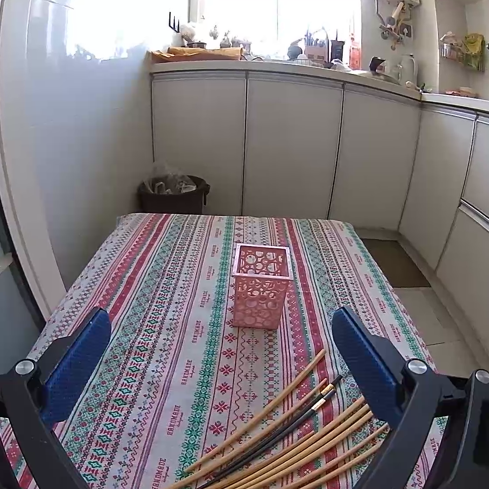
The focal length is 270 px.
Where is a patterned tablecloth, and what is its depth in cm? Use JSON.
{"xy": [152, 343], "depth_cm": 34.7}
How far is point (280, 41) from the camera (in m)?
1.373
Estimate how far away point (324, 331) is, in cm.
37.0
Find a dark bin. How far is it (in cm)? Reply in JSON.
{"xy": [174, 199], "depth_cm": 94.9}
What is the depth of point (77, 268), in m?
0.625
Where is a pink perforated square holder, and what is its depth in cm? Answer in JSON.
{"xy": [260, 286], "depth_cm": 34.1}
